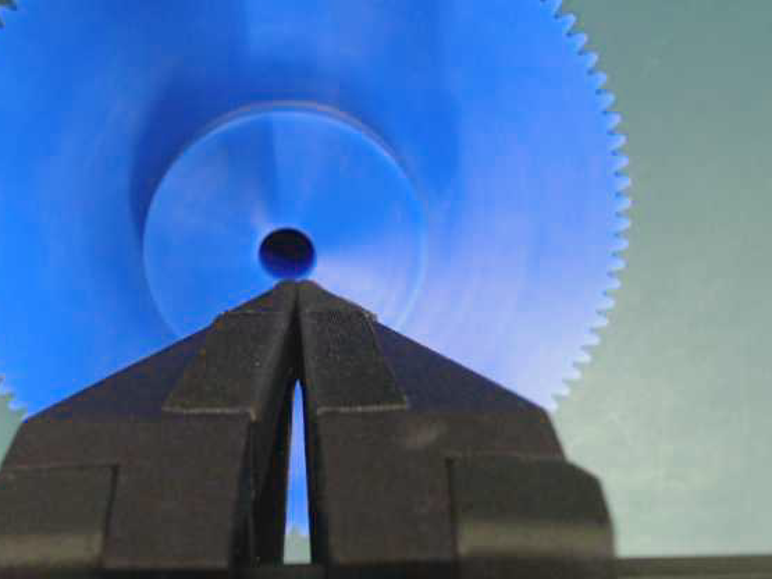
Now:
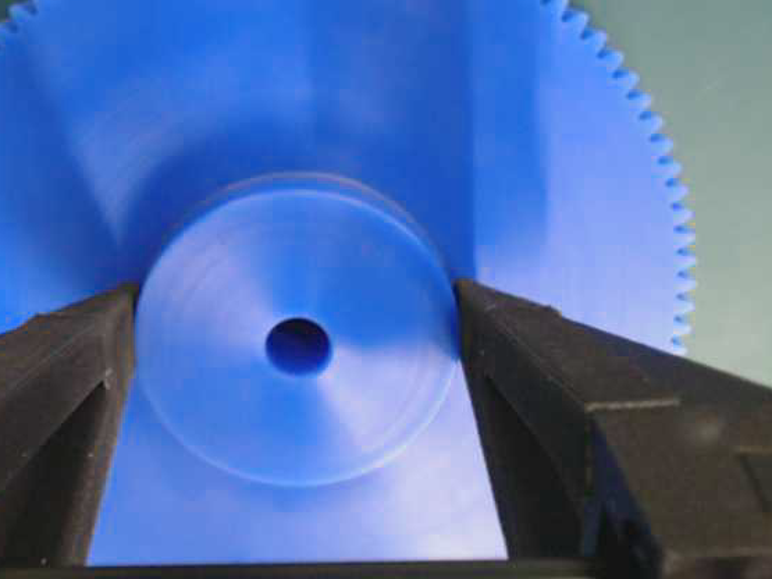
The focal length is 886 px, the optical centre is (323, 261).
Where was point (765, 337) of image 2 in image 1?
[716, 284]
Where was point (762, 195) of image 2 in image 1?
[704, 148]
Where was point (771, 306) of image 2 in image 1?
[719, 255]
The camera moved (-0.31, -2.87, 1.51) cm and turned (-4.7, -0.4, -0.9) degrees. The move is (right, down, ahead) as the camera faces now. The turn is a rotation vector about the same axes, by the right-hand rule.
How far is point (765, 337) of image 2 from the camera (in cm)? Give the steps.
Match in image 1: (716, 284)
Lens distortion: small
Corrected for the turn = (716, 284) rotated by (4.7, 0.4, 0.9) degrees = (724, 217)
Disparity in y = 217 - 337 = -120 px
Pixels from centre = 217 - 261 = -44 px
Depth = (focal length * move down - pixels from centre * move ahead) / disparity = (886 * (-2.87) - (-44) * 1.51) / (-120) = (-2542.82 - (-66.44)) / (-120) = -2476.38 / (-120) = 20.6 cm
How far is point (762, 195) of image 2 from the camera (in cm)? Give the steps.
Match in image 1: (704, 148)
Lens distortion: small
Corrected for the turn = (704, 148) rotated by (4.7, 0.4, 0.9) degrees = (719, 79)
Disparity in y = 79 - 195 = -116 px
Pixels from centre = 79 - 261 = -182 px
Depth = (focal length * move down - pixels from centre * move ahead) / disparity = (886 * (-2.87) - (-182) * 1.51) / (-116) = (-2542.82 - (-274.82)) / (-116) = -2268 / (-116) = 19.6 cm
